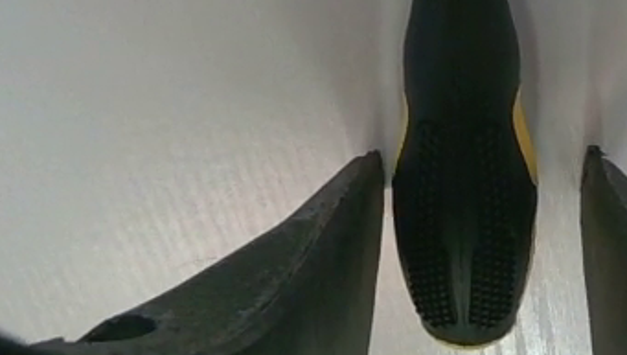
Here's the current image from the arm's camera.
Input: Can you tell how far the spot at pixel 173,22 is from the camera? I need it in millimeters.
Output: 146 millimeters
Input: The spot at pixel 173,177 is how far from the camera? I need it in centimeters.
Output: 16.5 centimeters
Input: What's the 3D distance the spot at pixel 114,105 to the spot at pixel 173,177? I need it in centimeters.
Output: 1.8 centimeters
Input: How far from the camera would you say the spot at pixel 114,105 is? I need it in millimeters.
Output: 159 millimeters
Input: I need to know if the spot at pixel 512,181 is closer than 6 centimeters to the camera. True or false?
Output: false
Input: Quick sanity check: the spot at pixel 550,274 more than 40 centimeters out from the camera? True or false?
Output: false
